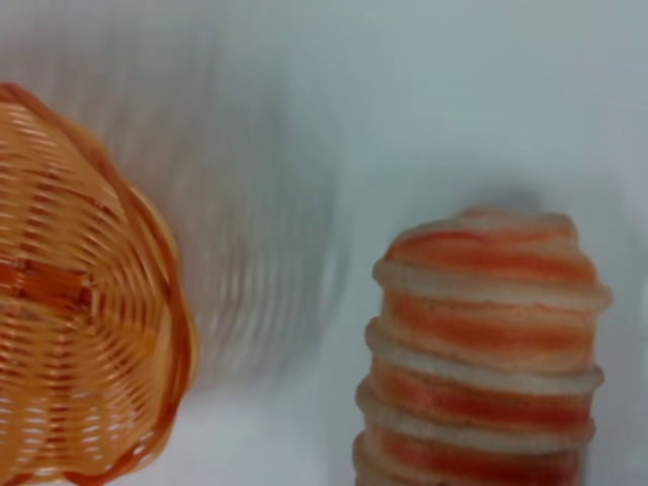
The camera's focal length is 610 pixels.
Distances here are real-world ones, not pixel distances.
The direct distance between point (592, 186) and point (498, 418) works out to 7.4 cm.
From the camera's viewpoint, the closer of point (42, 455) and point (444, 411) is point (444, 411).
The photo places point (7, 344) at a depth of 21.5 cm.
The Euclidean distance from point (7, 344) to point (133, 46) measures 11.3 cm.
Weighing point (498, 418) against point (592, 186) for camera distance, the nearer is point (498, 418).
